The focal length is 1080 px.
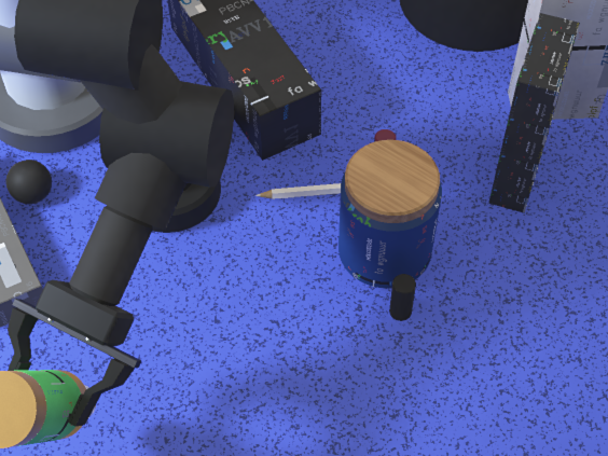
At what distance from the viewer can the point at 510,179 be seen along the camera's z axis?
3.298ft

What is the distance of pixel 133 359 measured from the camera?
789 millimetres

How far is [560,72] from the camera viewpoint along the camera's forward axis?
90.5 centimetres

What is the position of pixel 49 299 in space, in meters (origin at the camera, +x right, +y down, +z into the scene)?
(-0.188, 0.053, 0.798)

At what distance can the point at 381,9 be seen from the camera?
47.04 inches

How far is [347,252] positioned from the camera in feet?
3.192

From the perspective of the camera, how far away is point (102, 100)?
76.9cm

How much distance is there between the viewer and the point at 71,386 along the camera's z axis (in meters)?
0.805

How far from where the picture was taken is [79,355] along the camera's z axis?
0.957m

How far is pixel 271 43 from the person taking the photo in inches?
42.18

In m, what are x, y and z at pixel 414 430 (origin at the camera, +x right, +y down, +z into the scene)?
(0.094, 0.172, 0.915)
